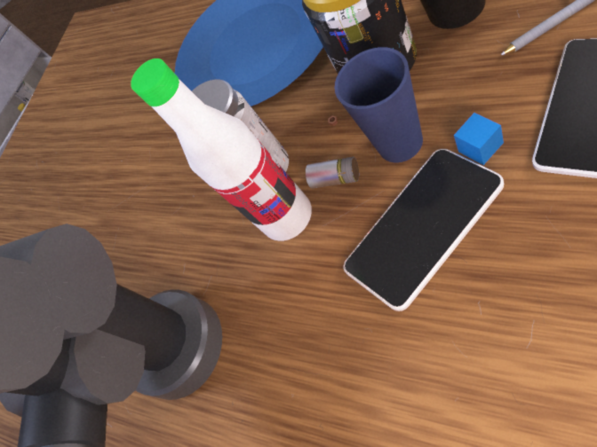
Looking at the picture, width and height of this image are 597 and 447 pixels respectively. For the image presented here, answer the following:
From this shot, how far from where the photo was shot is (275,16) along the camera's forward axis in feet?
2.28

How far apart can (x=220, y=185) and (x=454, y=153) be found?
8.77 inches

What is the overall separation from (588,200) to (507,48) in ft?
0.59

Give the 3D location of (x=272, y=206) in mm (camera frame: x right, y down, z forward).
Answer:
(-25, -16, 480)

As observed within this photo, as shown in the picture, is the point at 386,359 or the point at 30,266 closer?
the point at 30,266

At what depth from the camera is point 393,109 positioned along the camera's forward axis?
0.44 metres

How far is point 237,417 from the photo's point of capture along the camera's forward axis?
18.60 inches

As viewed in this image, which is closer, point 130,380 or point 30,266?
point 30,266

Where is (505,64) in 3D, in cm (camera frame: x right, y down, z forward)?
(20.7, -15.9, 51.6)

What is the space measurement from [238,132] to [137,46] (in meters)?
0.49

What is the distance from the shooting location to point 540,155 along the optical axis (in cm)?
45.2

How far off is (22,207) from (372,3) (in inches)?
23.22

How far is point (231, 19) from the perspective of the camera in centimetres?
73.1

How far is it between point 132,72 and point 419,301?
1.913ft

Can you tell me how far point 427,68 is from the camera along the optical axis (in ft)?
1.82

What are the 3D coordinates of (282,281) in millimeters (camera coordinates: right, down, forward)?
(-16, 59, 515)

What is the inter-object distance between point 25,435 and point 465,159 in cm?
43.0

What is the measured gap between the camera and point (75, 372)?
372 mm

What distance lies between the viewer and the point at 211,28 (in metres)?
0.73

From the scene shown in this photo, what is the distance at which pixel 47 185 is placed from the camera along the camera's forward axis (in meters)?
0.76
